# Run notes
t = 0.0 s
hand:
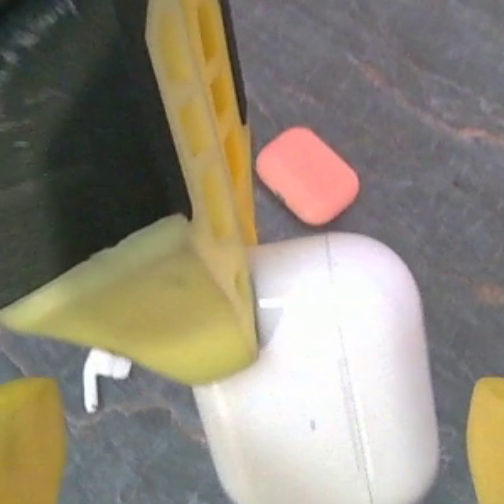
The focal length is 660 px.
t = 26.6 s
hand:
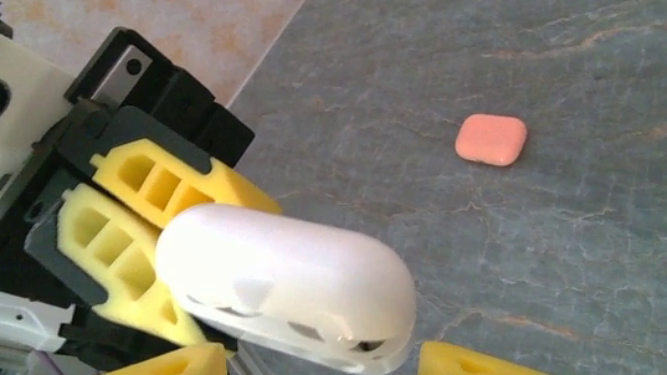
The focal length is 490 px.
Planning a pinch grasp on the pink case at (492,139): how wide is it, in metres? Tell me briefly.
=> About 0.058 metres, judging by the image.
